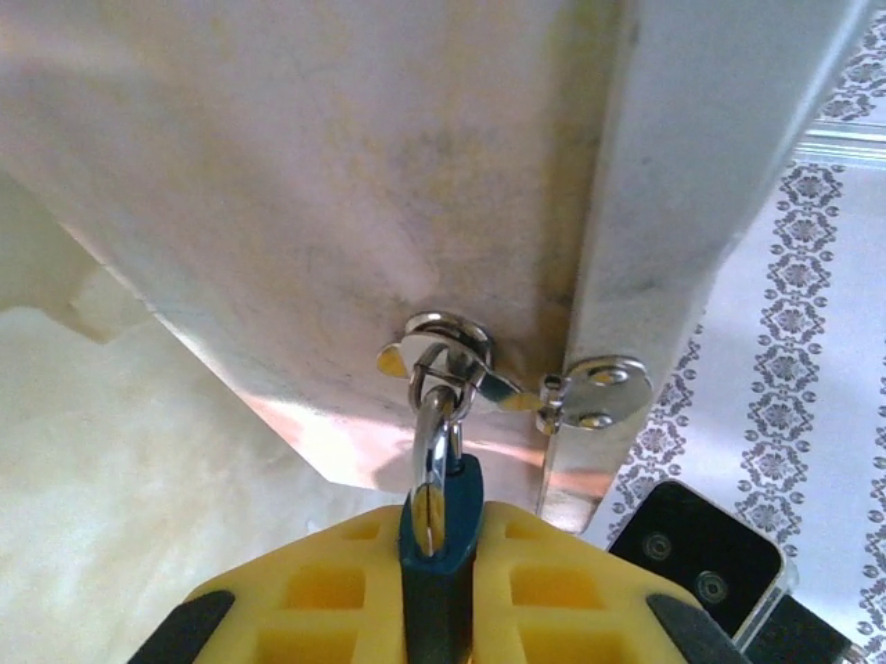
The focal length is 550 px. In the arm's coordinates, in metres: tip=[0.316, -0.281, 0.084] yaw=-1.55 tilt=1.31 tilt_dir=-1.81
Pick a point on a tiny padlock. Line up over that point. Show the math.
Tiny padlock: pixel (440, 515)
Going straight down, the gripper lands at: (107, 446)
Offset right in the picture ≈ -0.010 m (as if seen from straight overhead; perspective puts the point's pixel right of the landing spot)
Offset up in the picture ≈ 0.024 m (as if seen from straight overhead; perspective puts the point's pixel below the landing spot)
Picture right, in the arm's axes = (cos(yaw), sin(yaw)) = (cos(-1.55), sin(-1.55)) = (0.021, -1.000)
Picture up, in the arm's axes = (-sin(yaw), cos(yaw)) = (1.000, 0.021)
Move = offset right × picture right + offset up × picture up = -0.010 × (0.021, -1.000) + 0.024 × (1.000, 0.021) = (0.024, 0.011) m
New position = tip + move = (0.316, -0.281) + (0.024, 0.011) = (0.340, -0.270) m
Length of the move = √(0.024² + 0.011²) = 0.026 m
Lined up before the move (within 0.02 m)? 0.026 ≥ 0.02, so no
